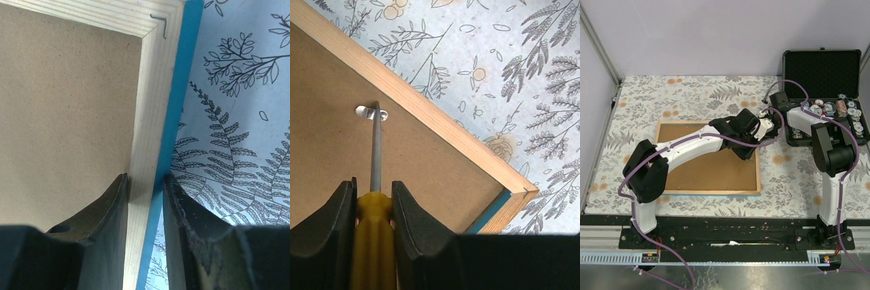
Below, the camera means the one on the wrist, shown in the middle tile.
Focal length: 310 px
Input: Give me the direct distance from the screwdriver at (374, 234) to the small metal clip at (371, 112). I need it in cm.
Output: approximately 12.5 centimetres
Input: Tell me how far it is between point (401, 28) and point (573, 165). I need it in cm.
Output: approximately 17.9 centimetres
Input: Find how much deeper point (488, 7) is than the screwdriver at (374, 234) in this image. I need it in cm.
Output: approximately 11.9 centimetres
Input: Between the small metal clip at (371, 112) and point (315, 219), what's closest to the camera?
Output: point (315, 219)
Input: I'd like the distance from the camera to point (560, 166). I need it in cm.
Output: approximately 27.2 centimetres
